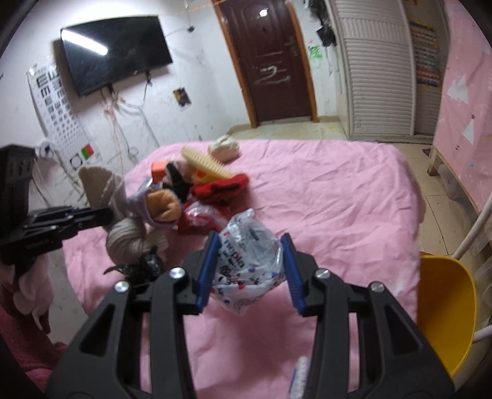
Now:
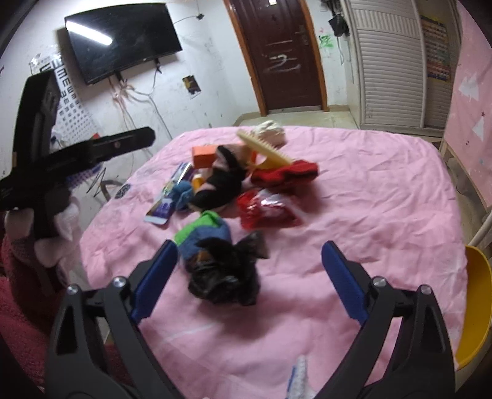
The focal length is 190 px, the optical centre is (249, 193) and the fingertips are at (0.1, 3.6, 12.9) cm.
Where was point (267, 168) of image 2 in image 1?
[204, 182]
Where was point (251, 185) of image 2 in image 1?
[191, 197]
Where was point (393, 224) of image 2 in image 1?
[316, 237]
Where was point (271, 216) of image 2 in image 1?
[199, 226]
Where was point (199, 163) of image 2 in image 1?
[155, 177]
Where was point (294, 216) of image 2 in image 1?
[217, 226]
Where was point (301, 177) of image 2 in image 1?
[227, 191]
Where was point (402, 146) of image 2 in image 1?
[357, 154]
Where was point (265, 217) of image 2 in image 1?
[192, 226]
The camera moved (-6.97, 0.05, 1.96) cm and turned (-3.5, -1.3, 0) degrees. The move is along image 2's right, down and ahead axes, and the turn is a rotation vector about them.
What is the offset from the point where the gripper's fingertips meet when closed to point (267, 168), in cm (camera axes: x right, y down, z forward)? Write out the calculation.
Match in image 1: (204, 182)
Lens distortion: small
Without the rotation = (204, 182) rotated by (3.5, 1.3, 0) degrees = (208, 170)
Shift in x = 208 - 267 = -59 px
Pixels from centre = 208 - 249 = -41 px
Depth = (focal length × move right - pixels from centre × move ahead) / shift = (190 × (-6.97) - (-41) × 1.96) / (-59) = (-1324.3 - (-80.36)) / (-59) = -1243.94 / (-59) = 21.1 cm
Right of the camera = (x - centre x) × depth / focal length = (267 - 249) × 21.1 / 190 = 2.0 cm
Down from the camera = (y - centre y) × depth / focal length = (168 - 193) × 21.1 / 190 = -2.8 cm
From the fingertips = (right, down, depth) - fingertips = (2.0, -2.8, 21.1) - (0.1, 3.6, 12.9) = (1.9, -6.4, 8.2) cm
Between the fingers? no
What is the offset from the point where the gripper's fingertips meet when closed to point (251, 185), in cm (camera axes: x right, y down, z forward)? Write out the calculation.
Match in image 1: (191, 197)
Lens distortion: small
Without the rotation = (191, 197) rotated by (3.5, 1.3, 0) degrees = (196, 185)
Shift in x = 196 - 251 = -55 px
Pixels from centre = 196 - 249 = -53 px
Depth = (focal length × move right - pixels from centre × move ahead) / shift = (190 × (-6.97) - (-53) × 1.96) / (-55) = (-1324.3 - (-103.88)) / (-55) = -1220.42 / (-55) = 22.2 cm
Right of the camera = (x - centre x) × depth / focal length = (251 - 249) × 22.2 / 190 = 0.2 cm
Down from the camera = (y - centre y) × depth / focal length = (185 - 193) × 22.2 / 190 = -0.9 cm
From the fingertips = (right, down, depth) - fingertips = (0.2, -0.9, 22.2) - (0.1, 3.6, 12.9) = (0.1, -4.5, 9.3) cm
Between the fingers? no
